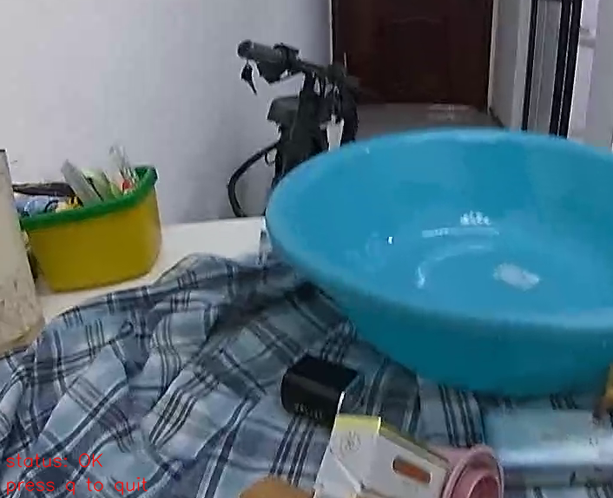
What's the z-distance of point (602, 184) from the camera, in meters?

0.43m

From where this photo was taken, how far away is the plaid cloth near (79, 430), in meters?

0.30m

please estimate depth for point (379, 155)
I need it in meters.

0.47m

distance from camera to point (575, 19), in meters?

2.11m

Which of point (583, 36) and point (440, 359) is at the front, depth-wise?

point (440, 359)

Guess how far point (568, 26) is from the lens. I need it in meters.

2.14m

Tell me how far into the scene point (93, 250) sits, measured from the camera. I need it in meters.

0.48m

